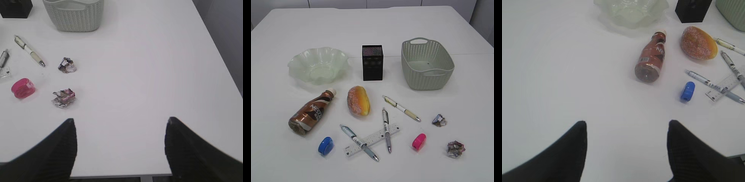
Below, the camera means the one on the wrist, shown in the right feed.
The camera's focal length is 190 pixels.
I need the distance from the fingertips to the coffee bottle at [650, 57]. Answer in inches.
12.1
